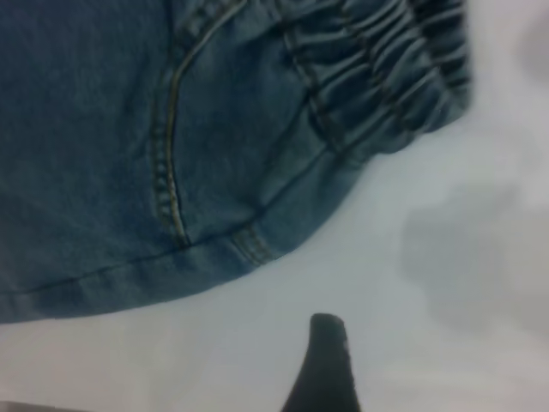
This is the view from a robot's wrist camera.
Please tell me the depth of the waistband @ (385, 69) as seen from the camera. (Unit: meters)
0.173 m
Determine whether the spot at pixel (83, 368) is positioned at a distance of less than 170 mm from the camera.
No
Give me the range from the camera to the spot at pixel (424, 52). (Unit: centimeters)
17.2 cm
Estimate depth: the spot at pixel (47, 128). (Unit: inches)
9.3 in
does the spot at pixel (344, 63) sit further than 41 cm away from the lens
No
